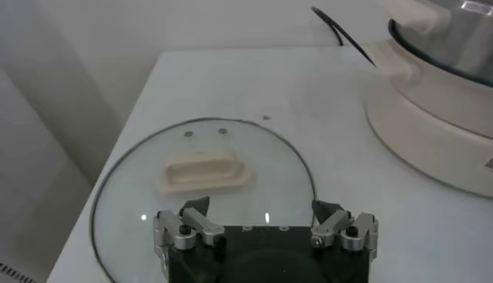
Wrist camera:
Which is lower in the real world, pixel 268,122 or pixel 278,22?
pixel 268,122
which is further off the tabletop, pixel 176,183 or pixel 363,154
pixel 176,183
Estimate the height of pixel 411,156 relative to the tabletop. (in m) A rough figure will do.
roughly 0.02 meters
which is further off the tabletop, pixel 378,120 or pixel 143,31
pixel 143,31
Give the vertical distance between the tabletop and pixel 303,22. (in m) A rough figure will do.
roughly 0.06 meters
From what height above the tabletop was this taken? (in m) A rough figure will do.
roughly 0.29 meters
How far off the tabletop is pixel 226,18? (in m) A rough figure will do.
roughly 0.07 meters
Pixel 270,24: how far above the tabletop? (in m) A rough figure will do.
roughly 0.06 meters
